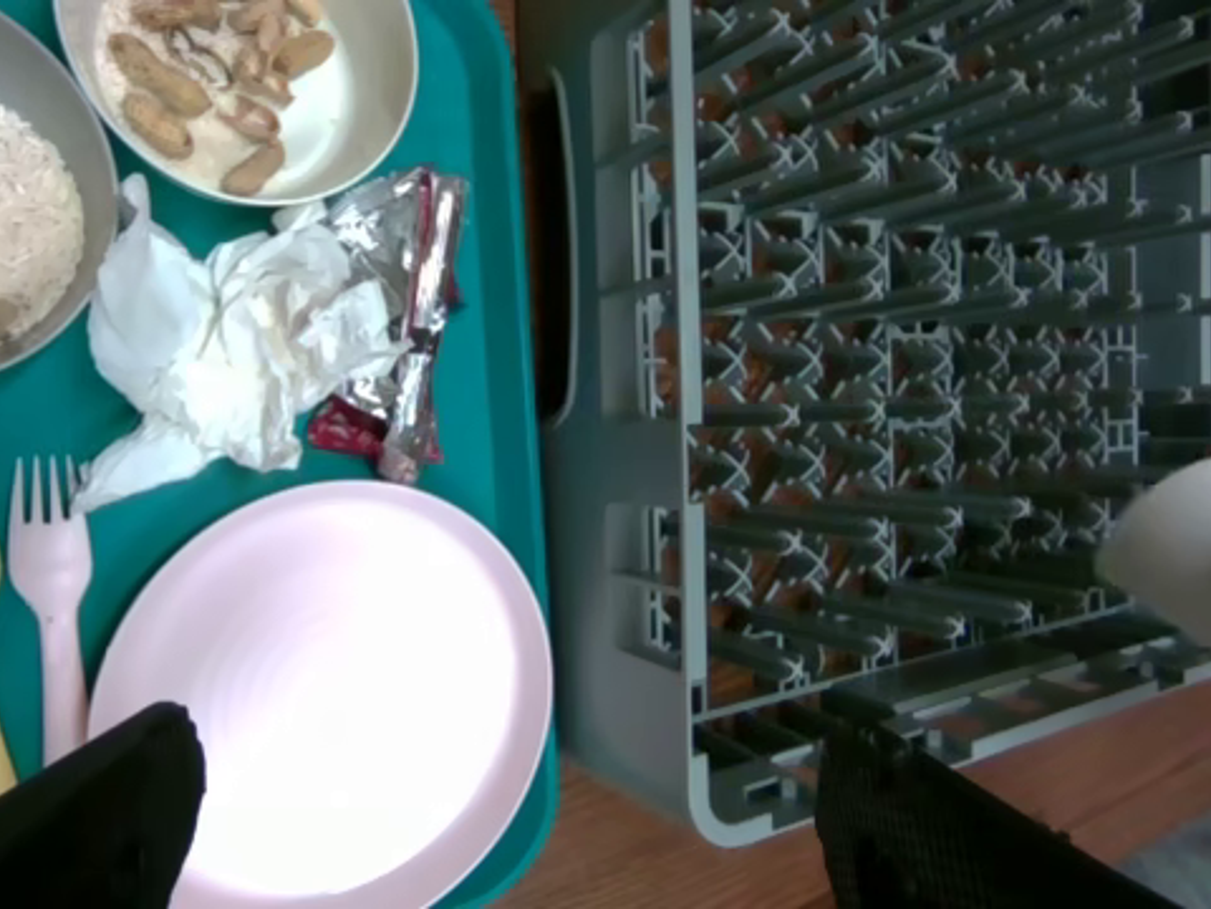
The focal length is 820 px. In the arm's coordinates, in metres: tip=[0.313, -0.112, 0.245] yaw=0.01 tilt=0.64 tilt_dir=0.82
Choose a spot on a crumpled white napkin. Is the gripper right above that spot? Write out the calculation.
Crumpled white napkin: at (230, 342)
Where the gripper would land: (218, 540)
Error right in the picture ≈ 0.002 m
Error up in the picture ≈ 0.072 m
Picture right, in the arm's axes = (cos(yaw), sin(yaw)) = (cos(0.01), sin(0.01)) = (1.000, 0.010)
Picture up, in the arm's axes = (-sin(yaw), cos(yaw)) = (-0.010, 1.000)
Move = error right × picture right + error up × picture up = 0.002 × (1.000, 0.010) + 0.072 × (-0.010, 1.000) = (0.001, 0.072) m
New position = tip + move = (0.313, -0.112) + (0.001, 0.072) = (0.314, -0.040) m
Distance to move = √(0.001² + 0.072²) = 0.072 m
Lined up (within 0.02 m)? 0.072 ≥ 0.02, so no
